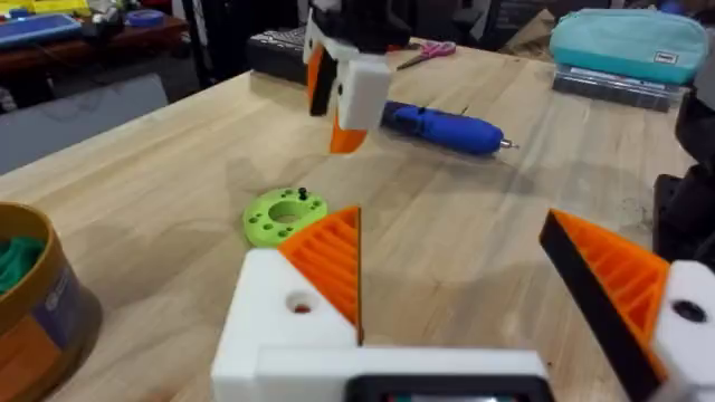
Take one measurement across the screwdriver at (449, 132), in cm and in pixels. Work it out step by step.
True size: about 4.5 cm
Endpoints: (446, 147), (454, 114)
Size in pixels = sqrt((454 - 446)^2 + (147 - 114)^2) = 34 px
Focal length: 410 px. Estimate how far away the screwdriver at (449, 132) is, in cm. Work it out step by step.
Depth = focal length * true size / size in pixels = 410 * 4.5 / 34 = 54.3 cm
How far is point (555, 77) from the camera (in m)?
0.733
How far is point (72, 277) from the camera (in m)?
0.298
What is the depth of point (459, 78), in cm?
78.7
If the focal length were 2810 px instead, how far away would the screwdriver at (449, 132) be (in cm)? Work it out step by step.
Depth = focal length * true size / size in pixels = 2810 * 4.5 / 34 = 371.9 cm
